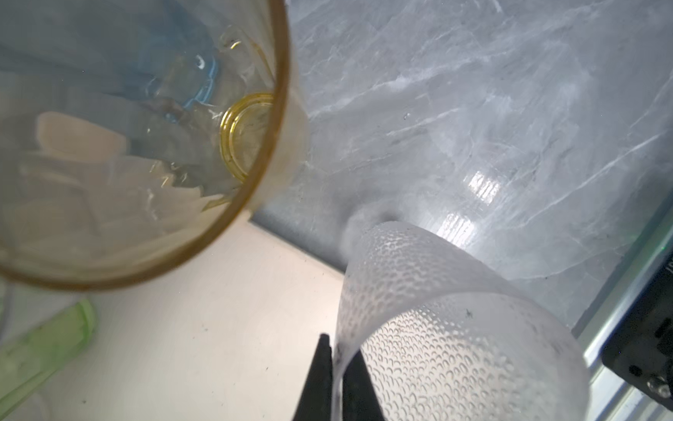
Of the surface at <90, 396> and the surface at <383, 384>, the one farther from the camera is the surface at <90, 396>.
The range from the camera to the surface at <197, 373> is 8.1 inches.
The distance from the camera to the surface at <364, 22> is 6.8 inches.
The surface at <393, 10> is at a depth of 6.7 inches.
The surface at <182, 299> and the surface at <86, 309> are 2.8 inches apart.
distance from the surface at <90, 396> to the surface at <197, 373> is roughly 3.4 inches
